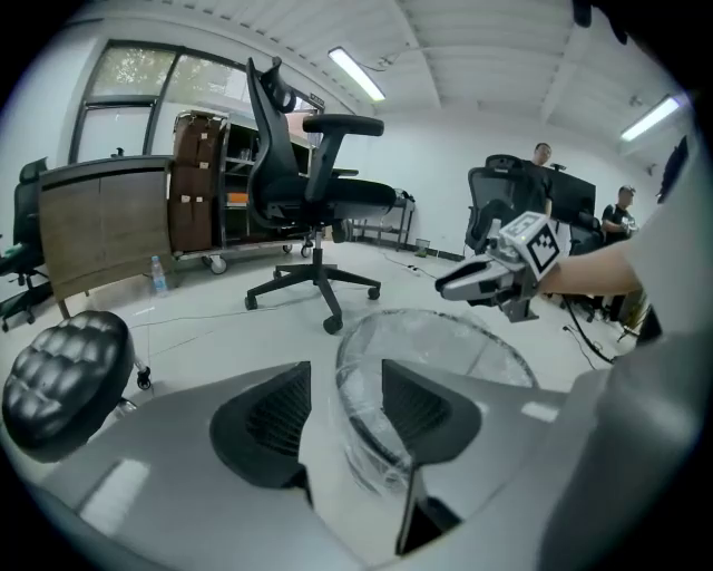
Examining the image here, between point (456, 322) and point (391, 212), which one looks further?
point (391, 212)

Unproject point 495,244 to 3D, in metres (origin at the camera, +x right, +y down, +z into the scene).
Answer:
(0.233, -0.065, 0.223)

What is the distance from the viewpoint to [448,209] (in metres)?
2.407

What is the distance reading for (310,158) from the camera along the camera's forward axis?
1.255m

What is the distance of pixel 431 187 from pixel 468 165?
71.1 cm

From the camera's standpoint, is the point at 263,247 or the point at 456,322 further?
the point at 263,247

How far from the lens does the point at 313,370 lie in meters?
0.433

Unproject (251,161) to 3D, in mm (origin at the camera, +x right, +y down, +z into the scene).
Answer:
(-714, -875, 927)

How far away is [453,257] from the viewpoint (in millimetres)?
2559

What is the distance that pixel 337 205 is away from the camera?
0.534 metres

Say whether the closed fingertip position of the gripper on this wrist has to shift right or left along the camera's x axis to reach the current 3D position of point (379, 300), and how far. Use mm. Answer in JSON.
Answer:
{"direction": "right", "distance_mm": 138}

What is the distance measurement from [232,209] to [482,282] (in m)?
1.757

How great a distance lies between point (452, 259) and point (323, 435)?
117.47 inches

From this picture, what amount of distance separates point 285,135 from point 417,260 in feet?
6.566

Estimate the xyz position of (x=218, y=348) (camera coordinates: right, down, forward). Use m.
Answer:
(-0.424, 0.203, 0.435)

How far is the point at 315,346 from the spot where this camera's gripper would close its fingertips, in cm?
46.3

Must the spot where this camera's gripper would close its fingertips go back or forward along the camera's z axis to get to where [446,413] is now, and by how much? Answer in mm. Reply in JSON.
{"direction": "back", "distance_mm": 55}

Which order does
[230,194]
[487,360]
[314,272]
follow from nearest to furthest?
[487,360] < [314,272] < [230,194]

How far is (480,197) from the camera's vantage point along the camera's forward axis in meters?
1.047

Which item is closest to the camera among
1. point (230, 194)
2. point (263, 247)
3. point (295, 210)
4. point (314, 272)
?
point (295, 210)

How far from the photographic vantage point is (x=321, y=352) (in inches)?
19.77

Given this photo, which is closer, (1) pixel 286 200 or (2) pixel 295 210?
(1) pixel 286 200

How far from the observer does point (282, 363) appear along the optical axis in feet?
1.447

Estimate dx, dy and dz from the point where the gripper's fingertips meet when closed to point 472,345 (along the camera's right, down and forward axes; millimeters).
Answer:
(159, 31, 88)

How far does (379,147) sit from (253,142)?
265.3 centimetres

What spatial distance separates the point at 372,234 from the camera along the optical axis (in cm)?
329.4

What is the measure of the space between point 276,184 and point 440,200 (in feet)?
9.236
